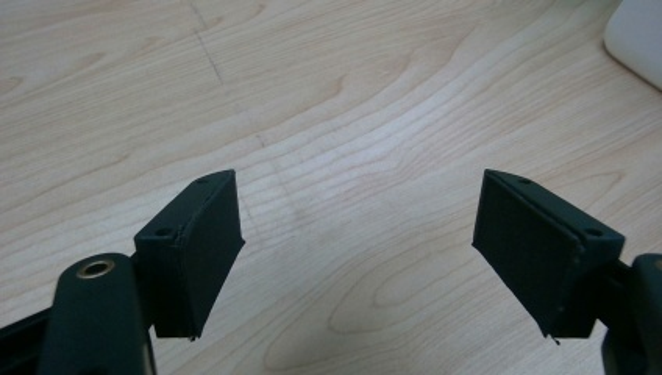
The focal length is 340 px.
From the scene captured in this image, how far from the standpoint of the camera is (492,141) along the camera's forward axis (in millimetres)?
191

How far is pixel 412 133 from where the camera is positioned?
0.633ft

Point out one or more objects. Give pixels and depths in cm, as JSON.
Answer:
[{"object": "white bin", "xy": [636, 39], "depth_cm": 21.0}]

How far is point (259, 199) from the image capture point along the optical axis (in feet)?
0.563

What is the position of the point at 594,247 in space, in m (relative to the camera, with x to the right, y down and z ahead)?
(0.052, 0.012, 0.067)

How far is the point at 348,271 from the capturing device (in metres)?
0.154

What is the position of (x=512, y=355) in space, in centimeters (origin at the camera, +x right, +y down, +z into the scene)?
(7.4, 6.9, 13.8)

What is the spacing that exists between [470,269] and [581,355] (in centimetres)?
5.3

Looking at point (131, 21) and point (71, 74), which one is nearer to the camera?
point (71, 74)

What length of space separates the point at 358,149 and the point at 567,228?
0.125 m

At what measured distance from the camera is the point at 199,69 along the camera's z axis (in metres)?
0.218

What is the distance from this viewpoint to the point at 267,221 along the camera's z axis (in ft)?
0.544

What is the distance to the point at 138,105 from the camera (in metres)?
0.202

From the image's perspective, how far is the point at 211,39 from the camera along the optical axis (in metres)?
0.233

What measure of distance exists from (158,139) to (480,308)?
18.5cm

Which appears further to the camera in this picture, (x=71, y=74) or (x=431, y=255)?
(x=71, y=74)

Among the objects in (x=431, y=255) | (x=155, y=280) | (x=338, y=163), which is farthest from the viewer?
(x=338, y=163)

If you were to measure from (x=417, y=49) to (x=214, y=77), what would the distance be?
13.6cm
